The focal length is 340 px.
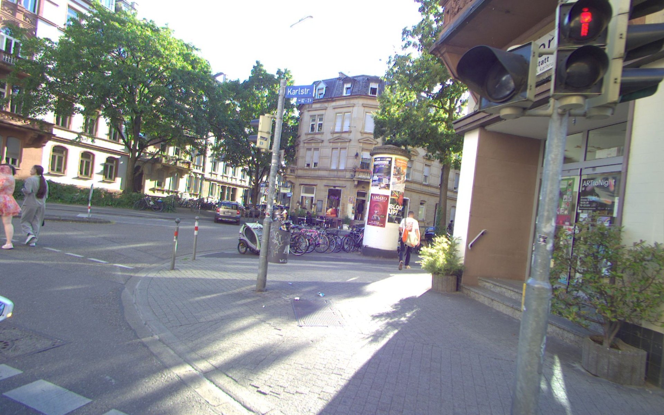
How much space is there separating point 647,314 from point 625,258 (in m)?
0.70

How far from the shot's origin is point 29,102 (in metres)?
21.6

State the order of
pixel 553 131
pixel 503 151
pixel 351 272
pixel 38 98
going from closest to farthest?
pixel 553 131 → pixel 503 151 → pixel 351 272 → pixel 38 98

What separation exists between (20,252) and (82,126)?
100.0ft

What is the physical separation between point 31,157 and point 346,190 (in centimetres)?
2614

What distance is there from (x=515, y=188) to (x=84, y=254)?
9.29 meters

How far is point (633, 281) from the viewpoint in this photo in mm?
3559

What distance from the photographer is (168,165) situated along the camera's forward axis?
39479 mm

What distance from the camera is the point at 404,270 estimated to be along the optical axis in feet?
32.1

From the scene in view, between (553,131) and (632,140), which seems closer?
(553,131)

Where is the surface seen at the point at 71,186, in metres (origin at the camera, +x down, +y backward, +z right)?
(-2.33, -26.94, -20.71)

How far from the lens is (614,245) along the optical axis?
3639 mm

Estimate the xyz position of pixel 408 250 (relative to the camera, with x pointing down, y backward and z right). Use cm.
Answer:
(99, -1034, 229)

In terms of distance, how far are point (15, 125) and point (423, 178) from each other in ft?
117

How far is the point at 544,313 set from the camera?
5012 mm

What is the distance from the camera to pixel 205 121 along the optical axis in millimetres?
24234

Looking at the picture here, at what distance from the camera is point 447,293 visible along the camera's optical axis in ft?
21.6

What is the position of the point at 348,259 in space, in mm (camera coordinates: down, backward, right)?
(1425, -11922, 532)

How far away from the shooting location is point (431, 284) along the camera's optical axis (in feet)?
24.8

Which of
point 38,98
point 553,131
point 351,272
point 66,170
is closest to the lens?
point 553,131

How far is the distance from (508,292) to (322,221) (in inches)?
977

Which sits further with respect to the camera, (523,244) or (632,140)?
(523,244)

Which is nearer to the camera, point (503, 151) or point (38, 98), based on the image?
point (503, 151)
